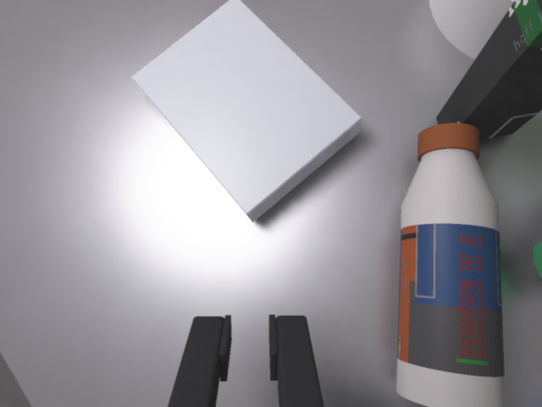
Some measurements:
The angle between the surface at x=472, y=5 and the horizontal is 90°.
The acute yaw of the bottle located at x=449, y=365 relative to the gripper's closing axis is 83°.
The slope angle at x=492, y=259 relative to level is 37°.
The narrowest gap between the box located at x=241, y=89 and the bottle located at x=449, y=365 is 31 mm.
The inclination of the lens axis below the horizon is 75°.
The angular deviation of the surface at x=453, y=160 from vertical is 68°.
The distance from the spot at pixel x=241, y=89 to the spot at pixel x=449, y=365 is 177 mm.
